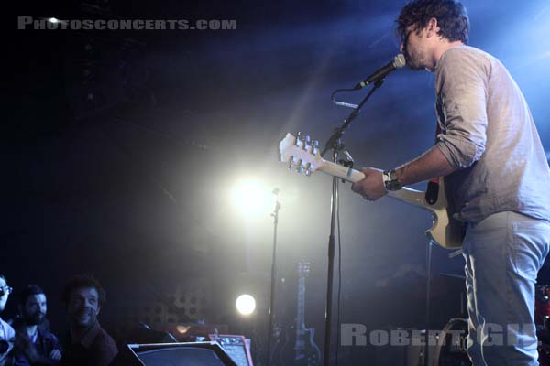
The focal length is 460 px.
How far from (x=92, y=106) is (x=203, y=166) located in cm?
234

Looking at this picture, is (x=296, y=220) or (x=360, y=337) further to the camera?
(x=296, y=220)

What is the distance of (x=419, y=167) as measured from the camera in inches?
77.2

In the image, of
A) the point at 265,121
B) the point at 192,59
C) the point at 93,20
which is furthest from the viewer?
the point at 265,121

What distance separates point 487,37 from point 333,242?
3.92m

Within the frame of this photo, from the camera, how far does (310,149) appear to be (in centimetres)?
303

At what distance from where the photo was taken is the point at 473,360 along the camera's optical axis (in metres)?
1.81

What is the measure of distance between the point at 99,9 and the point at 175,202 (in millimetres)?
3032

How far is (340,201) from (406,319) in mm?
2399

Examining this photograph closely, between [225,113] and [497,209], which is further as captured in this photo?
[225,113]

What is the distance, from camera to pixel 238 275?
23.7ft

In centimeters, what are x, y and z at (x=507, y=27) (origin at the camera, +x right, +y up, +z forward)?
(272, 182, 539)

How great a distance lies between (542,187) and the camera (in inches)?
71.6

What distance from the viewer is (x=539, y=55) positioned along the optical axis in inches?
221

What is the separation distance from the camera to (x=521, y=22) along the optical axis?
207 inches

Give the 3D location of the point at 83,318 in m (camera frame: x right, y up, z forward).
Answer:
(-1.57, -1.12, 3.80)

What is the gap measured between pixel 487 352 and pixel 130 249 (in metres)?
5.73

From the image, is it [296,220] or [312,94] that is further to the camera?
[296,220]

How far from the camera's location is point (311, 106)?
7188mm

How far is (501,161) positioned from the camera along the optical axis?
71.7 inches

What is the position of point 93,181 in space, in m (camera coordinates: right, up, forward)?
(-2.53, 0.02, 6.44)

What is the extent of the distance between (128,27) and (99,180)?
228 cm

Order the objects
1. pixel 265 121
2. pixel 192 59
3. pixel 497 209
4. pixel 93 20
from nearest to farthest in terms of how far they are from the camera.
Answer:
pixel 497 209
pixel 93 20
pixel 192 59
pixel 265 121
